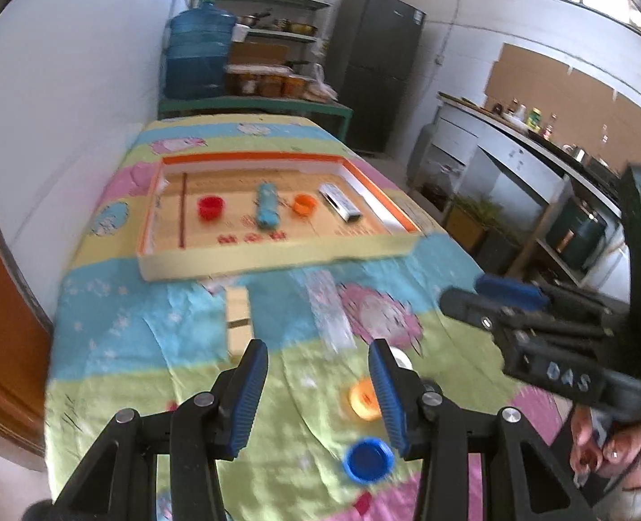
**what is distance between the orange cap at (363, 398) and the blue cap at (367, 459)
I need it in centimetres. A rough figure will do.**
It comes to 4 cm.

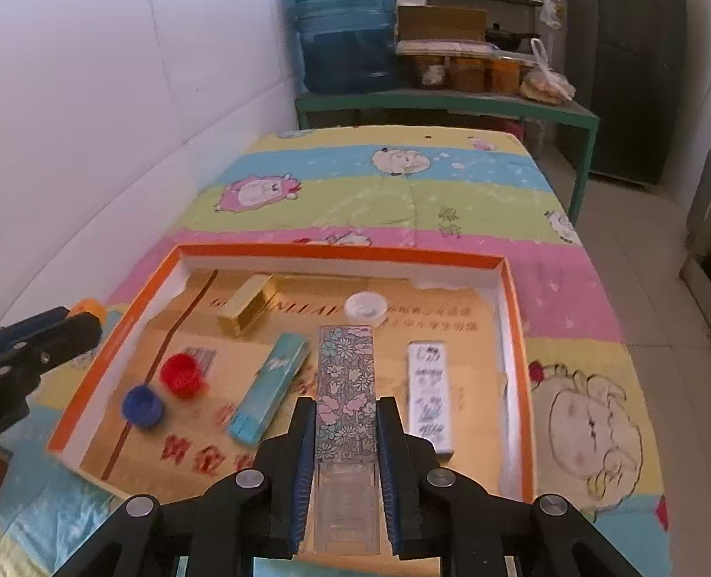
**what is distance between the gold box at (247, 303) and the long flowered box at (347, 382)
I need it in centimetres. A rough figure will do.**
It comes to 17 cm.

